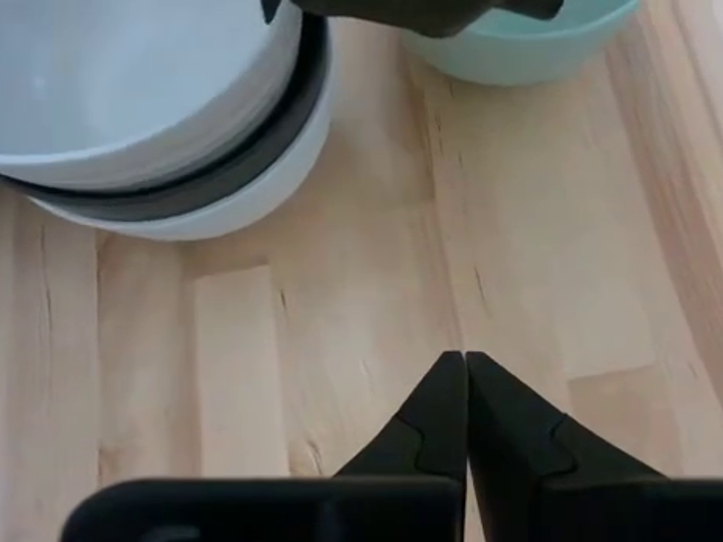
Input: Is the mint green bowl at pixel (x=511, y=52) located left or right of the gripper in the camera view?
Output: right
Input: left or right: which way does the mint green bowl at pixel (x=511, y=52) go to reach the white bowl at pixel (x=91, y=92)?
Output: left
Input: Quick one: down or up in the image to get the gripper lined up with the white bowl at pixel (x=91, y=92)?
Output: up
